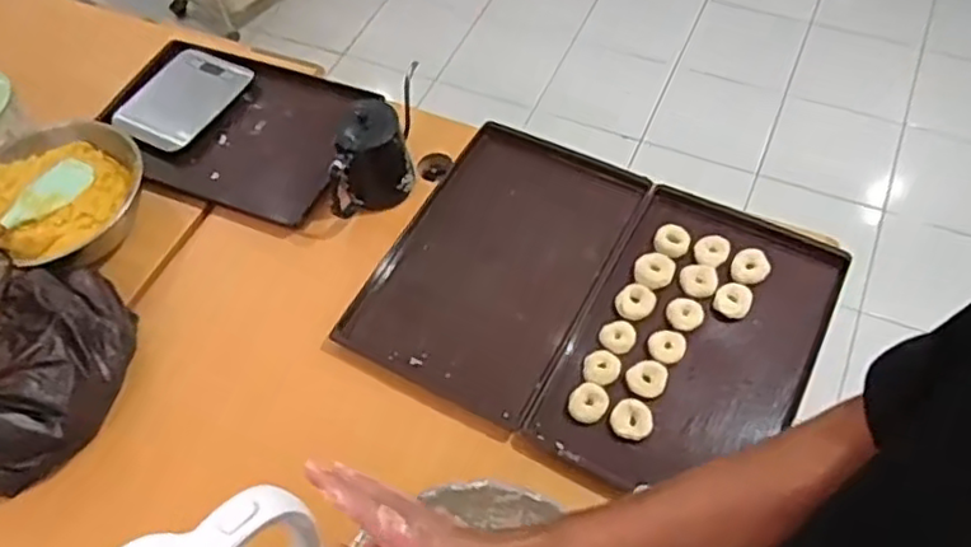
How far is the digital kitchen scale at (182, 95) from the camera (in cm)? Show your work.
Edges: (111, 122), (254, 73)
True size ≈ 21.4 cm
Apparent size = √((254 - 111)² + (122 - 73)²) = 151 px
Focal length ≈ 770 px
Distance = focal length × true size / apparent size = 770 × 21.4 / 151 = 109.1 cm
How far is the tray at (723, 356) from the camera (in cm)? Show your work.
Edges: (765, 220), (622, 489)
True size ≈ 34.0 cm
Apparent size = √((765 - 622)² + (489 - 220)²) = 305 px
Distance = focal length × true size / apparent size = 770 × 34.0 / 305 = 85.8 cm
